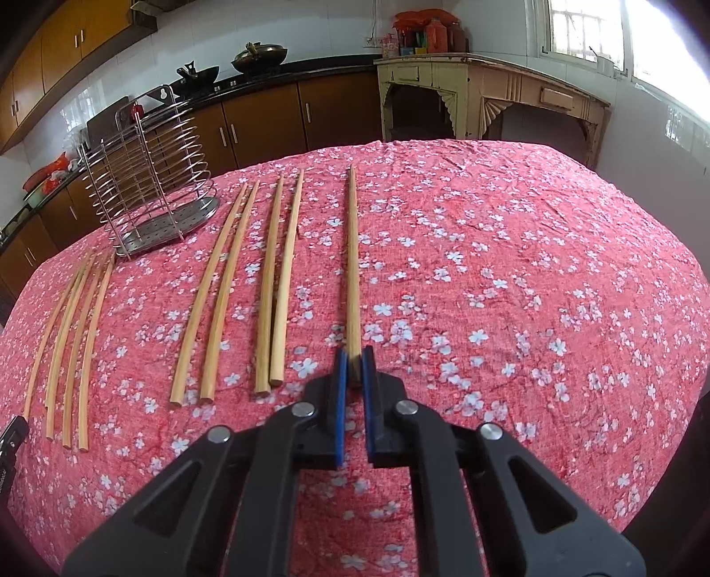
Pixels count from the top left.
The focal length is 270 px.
Is the point at (387, 387) at a shallower depth than the point at (478, 151)?
Yes
I'd like to know how much farther the point at (292, 301) is than the point at (241, 390) from where the camera is.
I'd say 1.5 in.
dist the point at (330, 140) to the point at (292, 301)?
I get 52.1 in.
How far into the scene is the point at (486, 282), counting from the camera?
That's 6.2 in.
Order the point at (330, 140) and the point at (396, 432) by distance to the camera: which is closest?
The point at (396, 432) is nearer the lens.
Can you estimate how far the point at (241, 390) is from the point at (486, 282)?
6.0 in or so.
